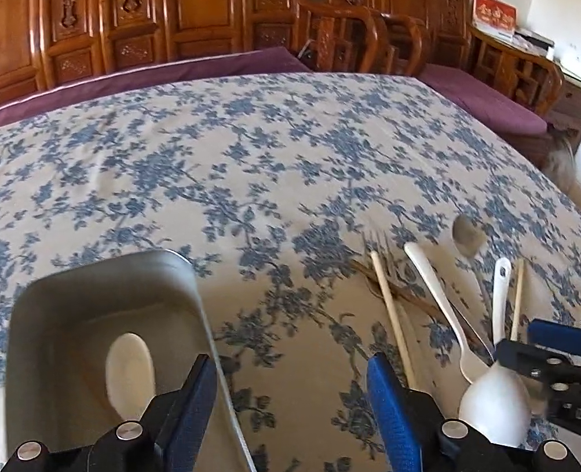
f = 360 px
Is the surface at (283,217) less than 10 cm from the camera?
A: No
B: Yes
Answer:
A: No
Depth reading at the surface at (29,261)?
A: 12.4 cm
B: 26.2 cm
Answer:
B: 26.2 cm
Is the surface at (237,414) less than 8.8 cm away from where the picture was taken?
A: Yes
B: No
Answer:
B: No
